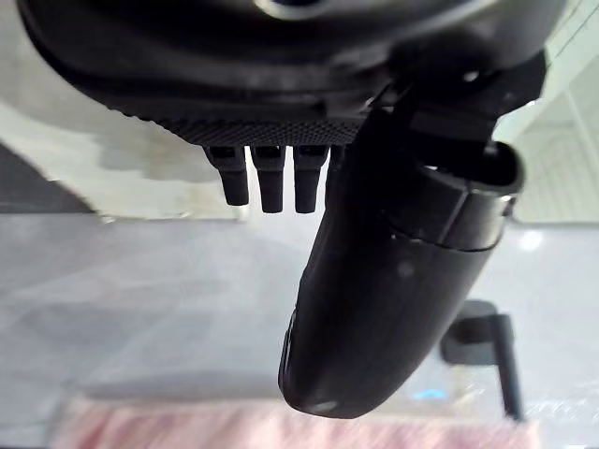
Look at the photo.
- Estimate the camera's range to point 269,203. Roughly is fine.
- 16 centimeters
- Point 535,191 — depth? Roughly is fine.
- 33 centimeters
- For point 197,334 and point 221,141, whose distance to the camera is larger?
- point 197,334
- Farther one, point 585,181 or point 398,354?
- point 585,181
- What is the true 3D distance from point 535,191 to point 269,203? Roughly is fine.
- 33 centimeters
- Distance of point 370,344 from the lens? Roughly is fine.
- 6 centimeters
